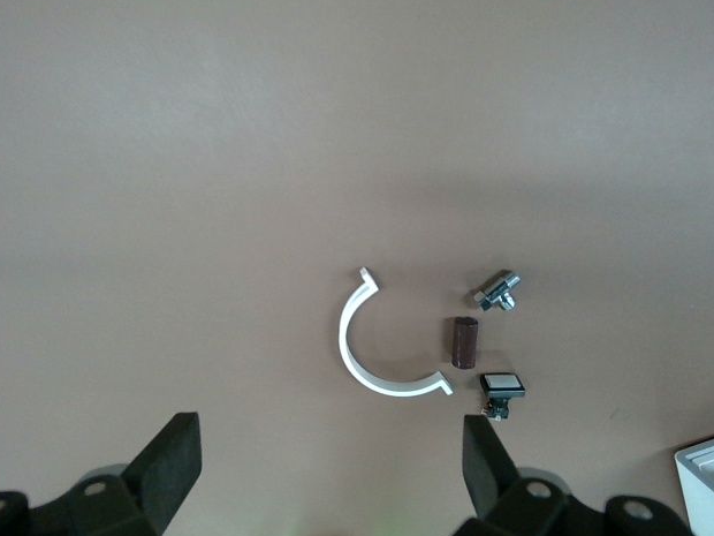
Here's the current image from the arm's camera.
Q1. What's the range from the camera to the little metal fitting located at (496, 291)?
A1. 54.6 centimetres

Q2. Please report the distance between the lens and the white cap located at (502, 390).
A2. 56.9 centimetres

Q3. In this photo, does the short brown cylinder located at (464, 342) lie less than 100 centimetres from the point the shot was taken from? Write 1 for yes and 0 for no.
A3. 1

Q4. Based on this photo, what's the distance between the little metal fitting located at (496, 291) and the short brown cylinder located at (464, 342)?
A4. 7.7 centimetres

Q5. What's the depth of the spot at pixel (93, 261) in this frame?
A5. 54.1 centimetres

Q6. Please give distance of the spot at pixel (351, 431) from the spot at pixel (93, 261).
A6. 39.8 centimetres

